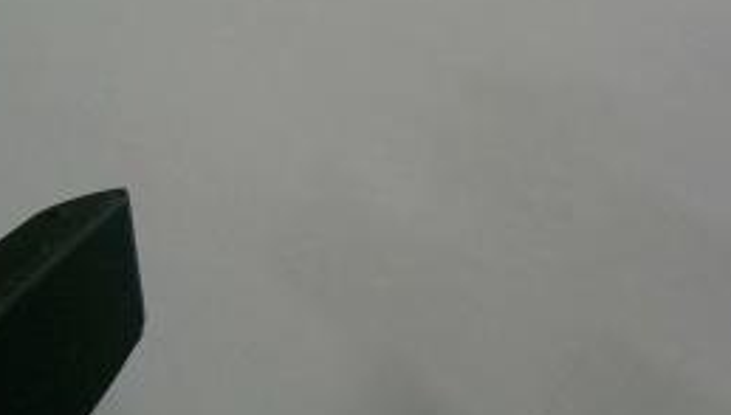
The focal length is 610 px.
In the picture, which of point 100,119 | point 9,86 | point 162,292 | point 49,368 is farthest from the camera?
point 9,86

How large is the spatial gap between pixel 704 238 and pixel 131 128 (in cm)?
22.6

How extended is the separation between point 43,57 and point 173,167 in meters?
0.109

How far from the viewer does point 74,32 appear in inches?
11.94

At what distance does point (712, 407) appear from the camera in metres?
0.171

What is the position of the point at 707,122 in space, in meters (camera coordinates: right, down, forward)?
(0.124, -0.031, 0.217)

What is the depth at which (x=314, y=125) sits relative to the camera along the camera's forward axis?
0.248 metres

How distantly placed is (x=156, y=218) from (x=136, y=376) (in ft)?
0.200

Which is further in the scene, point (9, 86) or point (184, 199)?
point (9, 86)

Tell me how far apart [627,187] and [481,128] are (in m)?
0.057

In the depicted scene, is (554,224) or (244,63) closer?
(554,224)

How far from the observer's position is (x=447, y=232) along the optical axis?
213 millimetres

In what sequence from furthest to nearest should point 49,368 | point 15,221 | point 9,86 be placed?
point 9,86 > point 15,221 > point 49,368

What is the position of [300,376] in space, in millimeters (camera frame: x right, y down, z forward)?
(-21, 54, 197)

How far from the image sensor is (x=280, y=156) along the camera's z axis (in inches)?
9.56

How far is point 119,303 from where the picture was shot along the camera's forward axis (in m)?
0.086

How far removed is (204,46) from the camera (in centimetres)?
28.3

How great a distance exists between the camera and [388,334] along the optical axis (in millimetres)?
199

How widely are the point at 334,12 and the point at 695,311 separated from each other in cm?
19.2

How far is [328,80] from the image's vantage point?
25.9 cm

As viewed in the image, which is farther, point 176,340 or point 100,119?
point 100,119

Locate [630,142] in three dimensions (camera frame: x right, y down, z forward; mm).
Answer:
(96, -24, 219)

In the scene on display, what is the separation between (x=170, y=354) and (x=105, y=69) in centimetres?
14.9
